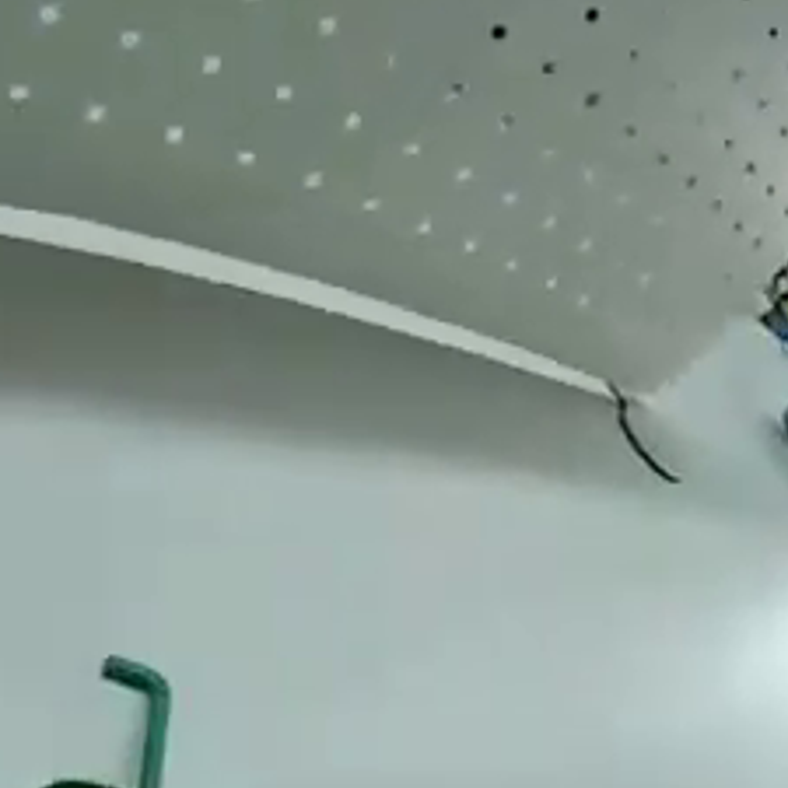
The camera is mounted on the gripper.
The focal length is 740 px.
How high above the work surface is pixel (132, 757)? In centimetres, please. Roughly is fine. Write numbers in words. zero centimetres
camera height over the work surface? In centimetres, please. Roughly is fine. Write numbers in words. fourteen centimetres
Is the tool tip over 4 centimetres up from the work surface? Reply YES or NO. NO
